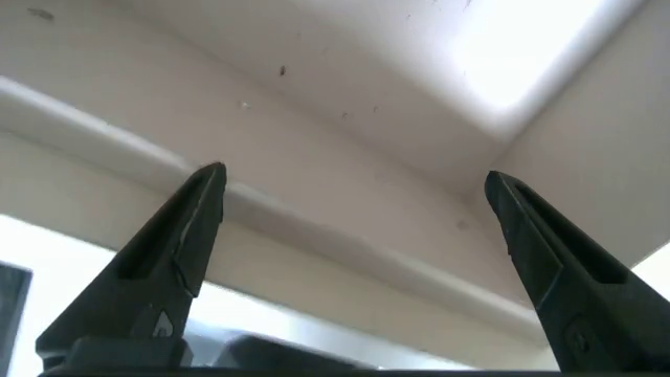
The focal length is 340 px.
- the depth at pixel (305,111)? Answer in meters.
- 0.246 meters.
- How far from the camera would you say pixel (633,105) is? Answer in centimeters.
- 20.1 centimeters.
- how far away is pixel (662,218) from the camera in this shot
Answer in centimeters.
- 16.7 centimeters.
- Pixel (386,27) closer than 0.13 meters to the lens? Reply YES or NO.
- NO.
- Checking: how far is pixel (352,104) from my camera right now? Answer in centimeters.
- 25.4 centimeters.
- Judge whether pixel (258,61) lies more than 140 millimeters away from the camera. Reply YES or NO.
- YES.
